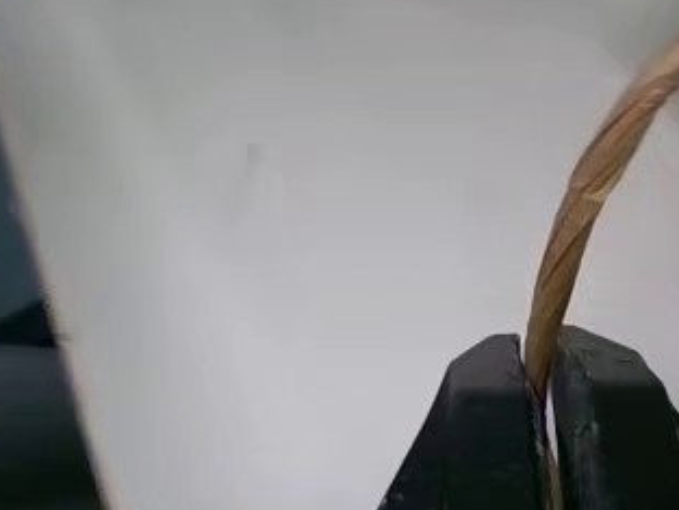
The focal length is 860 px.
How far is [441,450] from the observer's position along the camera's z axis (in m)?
0.072

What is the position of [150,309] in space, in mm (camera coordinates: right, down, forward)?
(-35, 10, 167)

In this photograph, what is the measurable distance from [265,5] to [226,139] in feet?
0.116

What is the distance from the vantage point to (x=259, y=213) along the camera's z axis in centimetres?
17.0

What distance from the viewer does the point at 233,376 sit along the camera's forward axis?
0.156 m

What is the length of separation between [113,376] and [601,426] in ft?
0.366

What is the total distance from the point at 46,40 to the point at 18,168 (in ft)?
0.111

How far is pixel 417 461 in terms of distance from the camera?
0.237 feet

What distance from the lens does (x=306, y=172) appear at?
0.172m

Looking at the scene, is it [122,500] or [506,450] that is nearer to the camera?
[506,450]

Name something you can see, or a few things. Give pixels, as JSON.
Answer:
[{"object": "thin handle", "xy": [601, 159]}]

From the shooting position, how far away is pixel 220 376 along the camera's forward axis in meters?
0.157

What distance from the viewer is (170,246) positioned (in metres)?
0.172

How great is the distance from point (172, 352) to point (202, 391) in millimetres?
10

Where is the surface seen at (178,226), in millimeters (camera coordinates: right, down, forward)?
(-31, -5, 173)

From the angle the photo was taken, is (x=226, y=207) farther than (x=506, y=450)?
Yes

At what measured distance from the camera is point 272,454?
0.147 meters
